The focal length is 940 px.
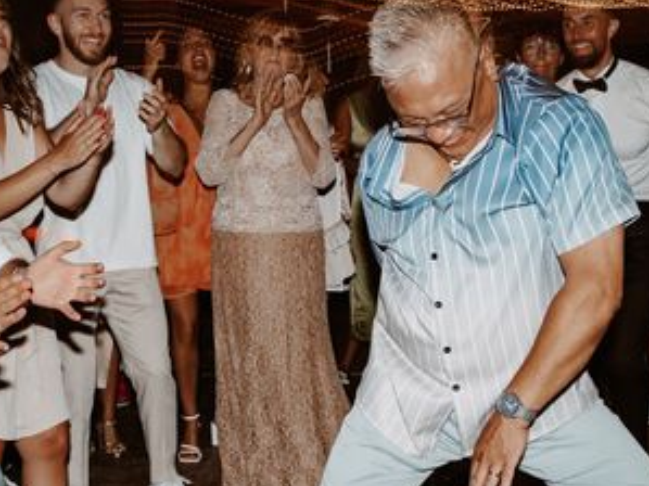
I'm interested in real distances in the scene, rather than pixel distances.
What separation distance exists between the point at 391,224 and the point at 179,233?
2911 mm

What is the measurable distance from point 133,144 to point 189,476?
1800mm

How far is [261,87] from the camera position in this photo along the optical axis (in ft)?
14.1

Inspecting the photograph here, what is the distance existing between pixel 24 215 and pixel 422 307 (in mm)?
1750

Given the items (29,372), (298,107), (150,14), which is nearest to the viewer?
(29,372)

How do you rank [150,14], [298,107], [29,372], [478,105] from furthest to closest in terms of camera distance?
[150,14], [298,107], [29,372], [478,105]

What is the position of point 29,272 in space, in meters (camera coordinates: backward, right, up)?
(-2.63, -0.81, -0.08)

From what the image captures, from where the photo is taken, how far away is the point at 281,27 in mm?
4423

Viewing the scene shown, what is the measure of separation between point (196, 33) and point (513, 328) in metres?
3.86

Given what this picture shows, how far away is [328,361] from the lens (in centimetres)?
459

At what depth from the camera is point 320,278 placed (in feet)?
15.0

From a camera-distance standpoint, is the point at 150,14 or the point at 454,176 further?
the point at 150,14

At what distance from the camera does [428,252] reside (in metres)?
2.45

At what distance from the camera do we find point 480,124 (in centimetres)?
241

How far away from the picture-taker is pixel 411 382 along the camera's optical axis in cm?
252

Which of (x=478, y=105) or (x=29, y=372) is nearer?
(x=478, y=105)

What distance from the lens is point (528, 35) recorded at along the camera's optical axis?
5008 millimetres

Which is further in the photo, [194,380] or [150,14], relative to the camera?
[150,14]

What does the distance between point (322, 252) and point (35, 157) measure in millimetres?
1500

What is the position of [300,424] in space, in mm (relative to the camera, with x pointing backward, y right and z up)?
(-4517, -114, -876)

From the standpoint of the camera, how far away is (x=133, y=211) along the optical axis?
4.05m

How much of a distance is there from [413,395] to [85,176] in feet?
6.05

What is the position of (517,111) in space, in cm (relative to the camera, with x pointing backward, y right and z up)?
(-241, 49, 33)
